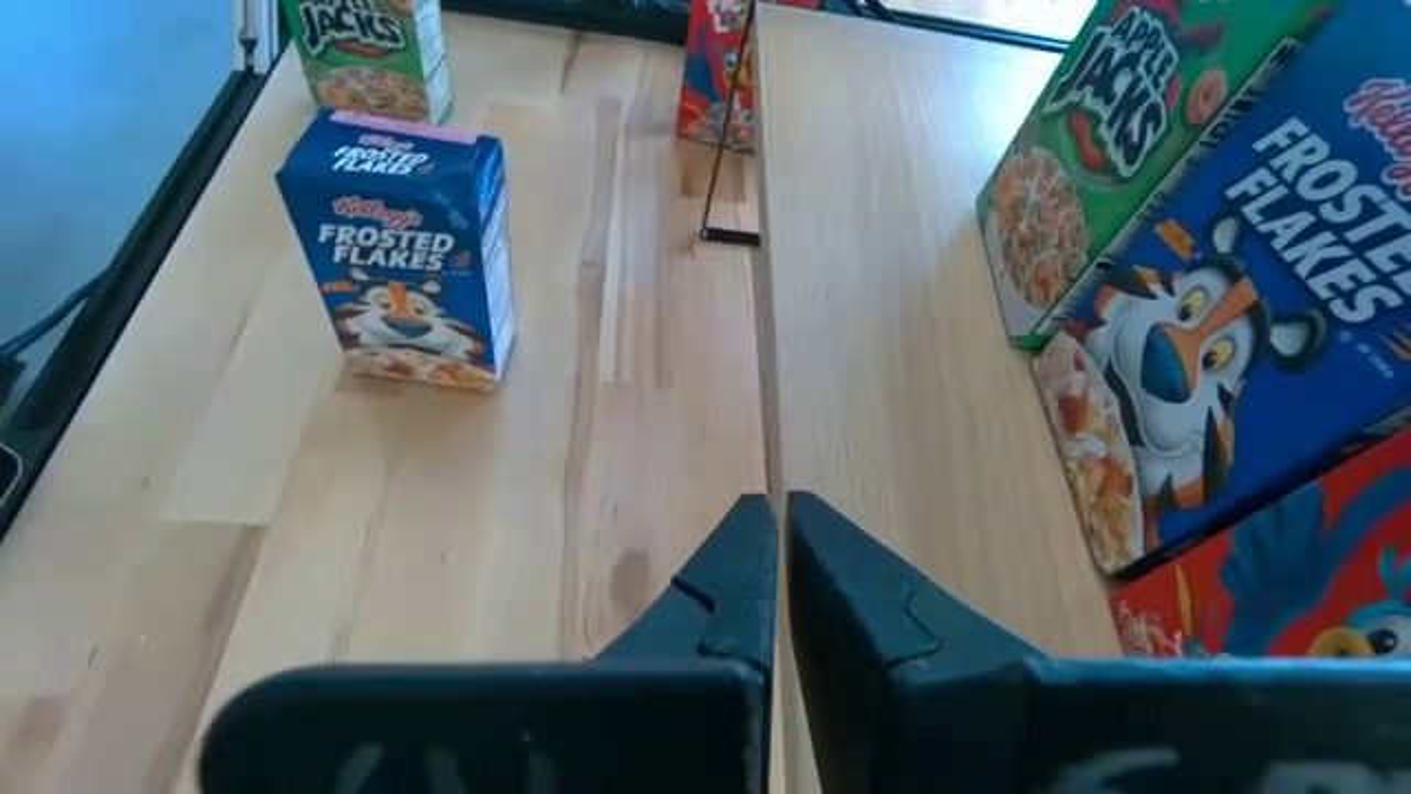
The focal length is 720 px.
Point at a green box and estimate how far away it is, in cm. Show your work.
Location: (369, 43)
Edge pixels: (303, 61), (446, 61)
Apparent span = 446 - 303 = 143 px
Actual span: about 8.0 cm
Depth = focal length * actual span / apparent span = 720 * 8.0 / 143 = 40.3 cm
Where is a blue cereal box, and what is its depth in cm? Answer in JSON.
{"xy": [389, 184], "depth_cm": 26.1}
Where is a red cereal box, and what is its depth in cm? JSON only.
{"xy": [702, 73], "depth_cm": 46.6}
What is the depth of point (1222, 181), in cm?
15.5
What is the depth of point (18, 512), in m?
0.290
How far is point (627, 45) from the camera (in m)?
0.563
